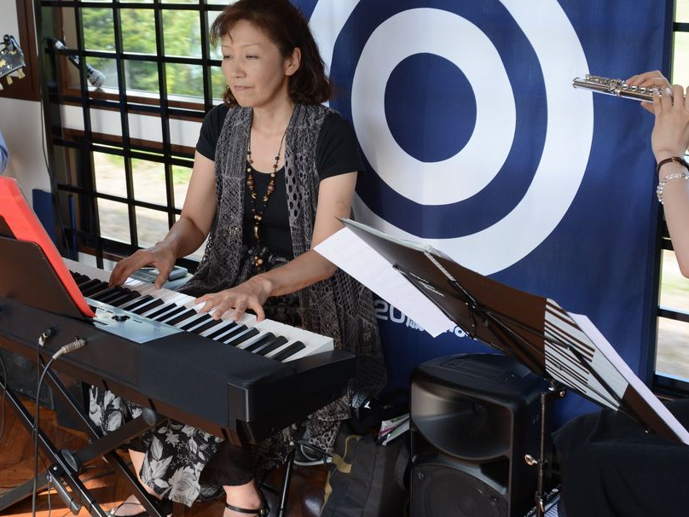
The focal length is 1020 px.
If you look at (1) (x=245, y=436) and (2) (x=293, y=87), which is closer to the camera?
(1) (x=245, y=436)

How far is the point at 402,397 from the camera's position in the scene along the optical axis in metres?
2.80

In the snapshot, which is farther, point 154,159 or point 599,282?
point 154,159

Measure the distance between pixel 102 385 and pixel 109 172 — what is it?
6.88 ft

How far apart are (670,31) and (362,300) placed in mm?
1076

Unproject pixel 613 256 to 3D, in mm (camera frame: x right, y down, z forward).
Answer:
(661, -5, 2510)

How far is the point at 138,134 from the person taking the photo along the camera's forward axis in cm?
385

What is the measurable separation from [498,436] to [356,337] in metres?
0.55

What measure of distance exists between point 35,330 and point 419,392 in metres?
0.95

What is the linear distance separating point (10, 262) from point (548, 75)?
136 cm

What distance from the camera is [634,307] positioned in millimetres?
2502

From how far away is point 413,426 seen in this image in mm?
2606

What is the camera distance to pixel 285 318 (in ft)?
8.98

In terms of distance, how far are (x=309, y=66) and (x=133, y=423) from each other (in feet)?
3.46

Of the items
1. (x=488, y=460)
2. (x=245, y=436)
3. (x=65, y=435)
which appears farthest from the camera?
(x=65, y=435)

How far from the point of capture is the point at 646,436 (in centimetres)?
203

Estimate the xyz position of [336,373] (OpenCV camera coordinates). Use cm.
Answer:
(-2, 23, 204)

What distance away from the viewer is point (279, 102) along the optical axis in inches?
107

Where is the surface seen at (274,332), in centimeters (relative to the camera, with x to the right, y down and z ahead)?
(-14, 15, 210)

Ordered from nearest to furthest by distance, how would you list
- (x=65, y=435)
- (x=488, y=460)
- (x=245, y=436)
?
(x=245, y=436) < (x=488, y=460) < (x=65, y=435)

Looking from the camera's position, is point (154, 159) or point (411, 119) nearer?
point (411, 119)

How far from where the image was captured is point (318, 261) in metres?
2.57

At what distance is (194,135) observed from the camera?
3.66 m
